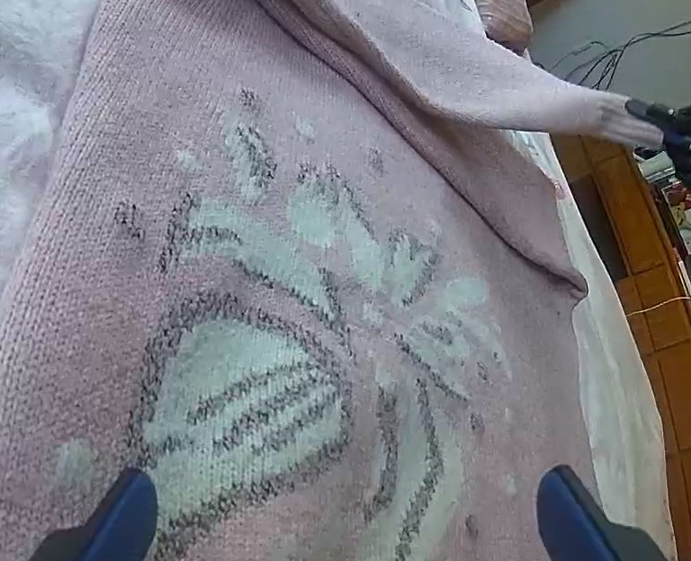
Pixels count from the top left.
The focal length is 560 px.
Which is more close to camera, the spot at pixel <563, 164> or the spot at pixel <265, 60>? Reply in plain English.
Measured from the camera, the closer of the spot at pixel <563, 164> and the spot at pixel <265, 60> is the spot at pixel <265, 60>.

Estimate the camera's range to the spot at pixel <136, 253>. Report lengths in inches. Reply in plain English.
The distance between the camera and the spot at pixel <136, 253> comes out to 5.7 in.

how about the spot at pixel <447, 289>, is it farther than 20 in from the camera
Nope.

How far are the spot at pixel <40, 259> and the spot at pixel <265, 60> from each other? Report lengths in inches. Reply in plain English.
The straight-line distance between the spot at pixel <40, 259> and the spot at pixel <265, 60> is 6.1 in.

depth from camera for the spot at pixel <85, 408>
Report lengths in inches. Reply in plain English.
Looking through the camera, the spot at pixel <85, 408> is about 4.5 in away.

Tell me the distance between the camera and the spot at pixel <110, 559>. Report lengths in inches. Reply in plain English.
The photo places the spot at pixel <110, 559> at a depth of 3.3 in.

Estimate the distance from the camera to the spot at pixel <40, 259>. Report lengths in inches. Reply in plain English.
The camera sees the spot at pixel <40, 259> at a depth of 4.7 in.

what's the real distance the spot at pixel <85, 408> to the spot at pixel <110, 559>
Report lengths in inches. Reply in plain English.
The distance of the spot at pixel <85, 408> from the spot at pixel <110, 559> is about 1.6 in.

